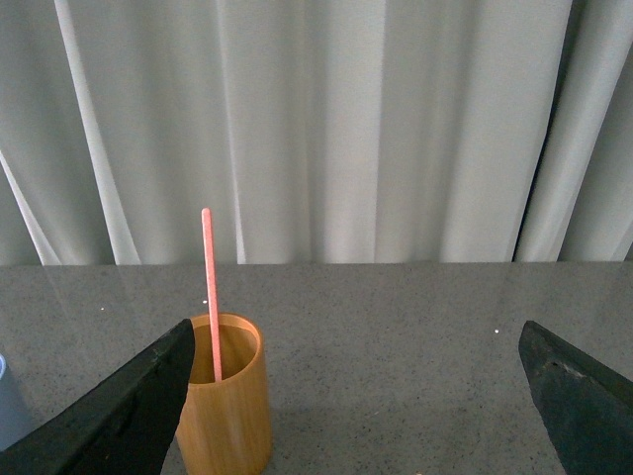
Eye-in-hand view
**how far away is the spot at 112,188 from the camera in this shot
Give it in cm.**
about 56.1 centimeters

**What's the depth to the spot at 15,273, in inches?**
about 24.4 inches

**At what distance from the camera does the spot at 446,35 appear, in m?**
about 0.492 meters

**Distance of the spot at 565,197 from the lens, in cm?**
about 58.5 centimeters

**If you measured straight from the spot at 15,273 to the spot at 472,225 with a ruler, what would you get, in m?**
about 0.728 meters

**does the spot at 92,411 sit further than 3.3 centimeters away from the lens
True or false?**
true

